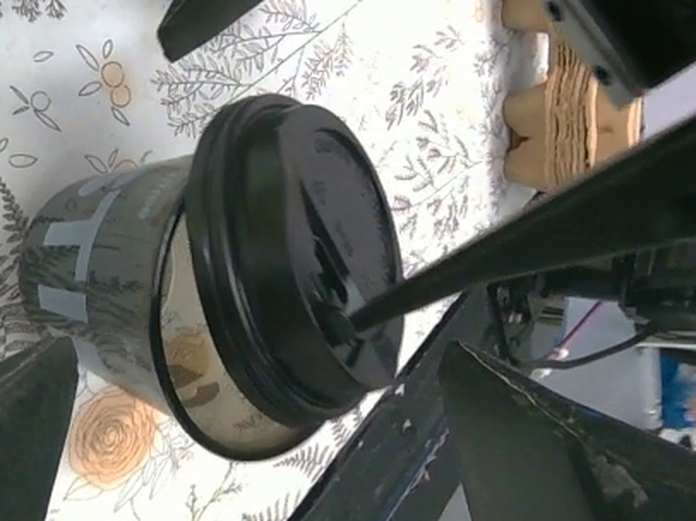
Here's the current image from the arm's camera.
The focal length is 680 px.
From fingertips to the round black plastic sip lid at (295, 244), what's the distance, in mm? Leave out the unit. 26
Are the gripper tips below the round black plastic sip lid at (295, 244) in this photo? yes
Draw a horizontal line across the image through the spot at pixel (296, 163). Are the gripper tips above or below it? below
